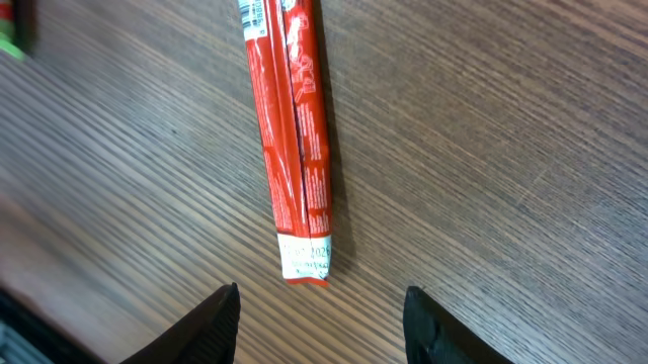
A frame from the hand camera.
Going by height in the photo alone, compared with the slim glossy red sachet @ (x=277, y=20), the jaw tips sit lower.
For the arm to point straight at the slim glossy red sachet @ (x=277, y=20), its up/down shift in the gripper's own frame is 75mm up.
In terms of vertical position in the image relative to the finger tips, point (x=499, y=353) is further down.
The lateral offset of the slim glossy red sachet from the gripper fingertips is 17mm to the left.
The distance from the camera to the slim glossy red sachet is 124mm.
